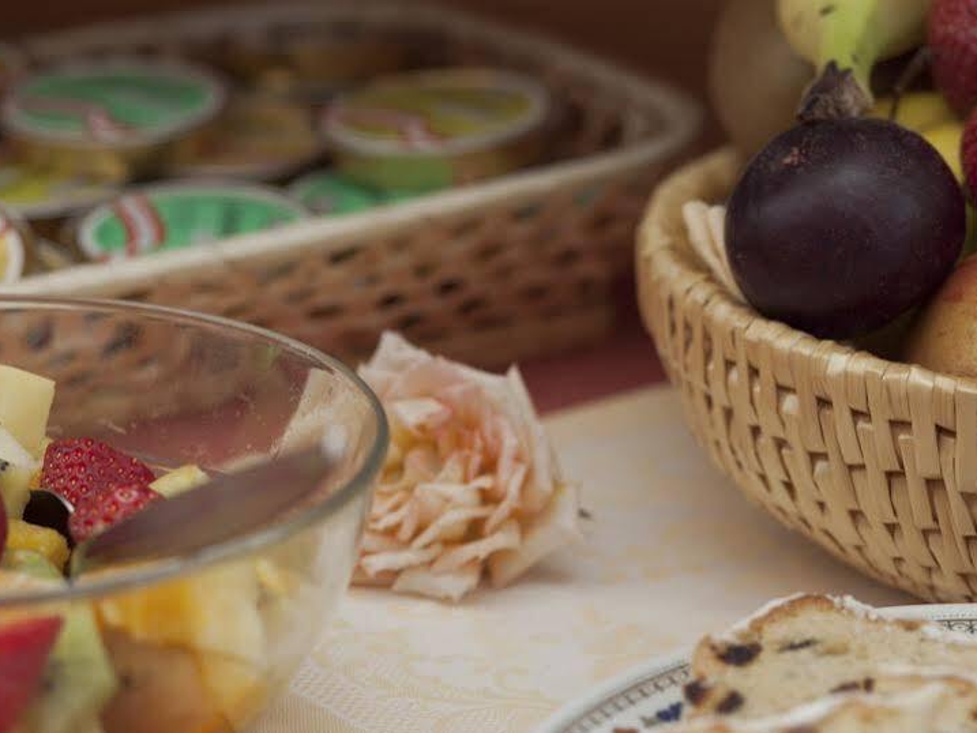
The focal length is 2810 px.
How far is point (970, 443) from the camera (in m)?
0.645
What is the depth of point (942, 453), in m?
0.651
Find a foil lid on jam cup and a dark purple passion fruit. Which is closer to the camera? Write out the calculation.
Foil lid on jam cup: at (179, 218), depth ≈ 87.8 cm
Dark purple passion fruit: at (844, 225), depth ≈ 67.1 cm
Depths: 67.1 < 87.8
Closer to the camera: dark purple passion fruit
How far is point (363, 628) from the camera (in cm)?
70.2
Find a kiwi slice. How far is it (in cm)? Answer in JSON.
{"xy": [72, 683], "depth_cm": 55.3}
